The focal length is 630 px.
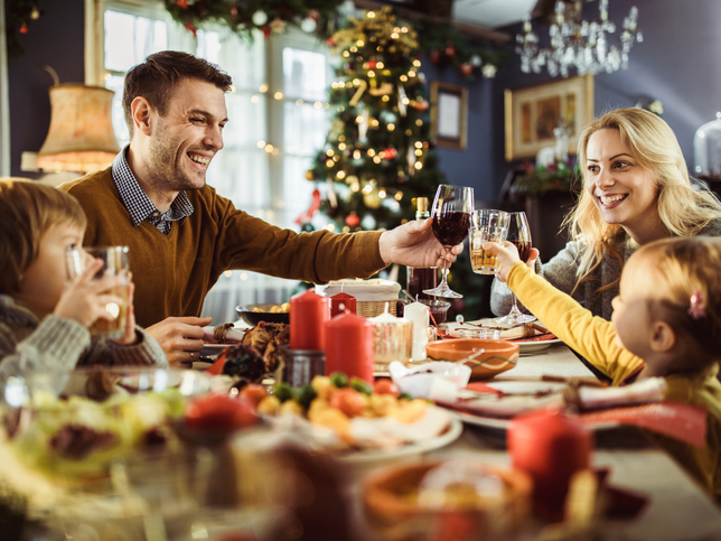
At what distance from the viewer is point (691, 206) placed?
207cm

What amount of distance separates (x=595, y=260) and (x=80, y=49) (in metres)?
3.68

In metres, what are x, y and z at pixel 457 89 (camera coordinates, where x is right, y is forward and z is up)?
(1.00, 6.50, 1.88)

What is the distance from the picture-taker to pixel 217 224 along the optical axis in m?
2.20

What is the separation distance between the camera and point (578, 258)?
234cm

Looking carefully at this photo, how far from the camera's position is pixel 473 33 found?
21.1ft

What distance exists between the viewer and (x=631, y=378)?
1.21 meters

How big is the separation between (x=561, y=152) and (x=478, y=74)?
6.69 ft

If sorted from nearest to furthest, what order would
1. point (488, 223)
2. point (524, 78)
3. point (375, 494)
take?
point (375, 494) → point (488, 223) → point (524, 78)

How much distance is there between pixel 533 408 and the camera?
92 centimetres

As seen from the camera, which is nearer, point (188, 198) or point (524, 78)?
point (188, 198)

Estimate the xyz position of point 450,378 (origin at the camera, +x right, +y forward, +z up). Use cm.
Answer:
(16, 109, -19)

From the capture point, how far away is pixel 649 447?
2.66 ft

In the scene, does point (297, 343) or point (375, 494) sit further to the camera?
point (297, 343)

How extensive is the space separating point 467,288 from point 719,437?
14.9 ft

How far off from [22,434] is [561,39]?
473 cm

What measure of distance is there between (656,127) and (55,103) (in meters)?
3.04

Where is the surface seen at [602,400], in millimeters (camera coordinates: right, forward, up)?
(350, 909, -188)

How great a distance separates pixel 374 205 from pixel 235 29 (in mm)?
1670

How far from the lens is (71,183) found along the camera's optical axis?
6.24 ft

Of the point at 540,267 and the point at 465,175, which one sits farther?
the point at 465,175

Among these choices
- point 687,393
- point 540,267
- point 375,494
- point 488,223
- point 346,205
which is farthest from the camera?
point 346,205

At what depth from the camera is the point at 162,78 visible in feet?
6.46
